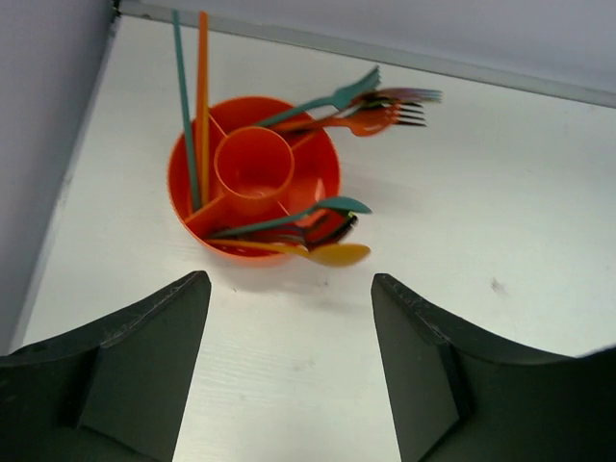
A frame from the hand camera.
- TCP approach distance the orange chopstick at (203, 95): 194mm
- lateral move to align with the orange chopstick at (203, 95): left 76mm
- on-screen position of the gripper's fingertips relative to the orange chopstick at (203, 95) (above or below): below
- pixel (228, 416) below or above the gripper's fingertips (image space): below
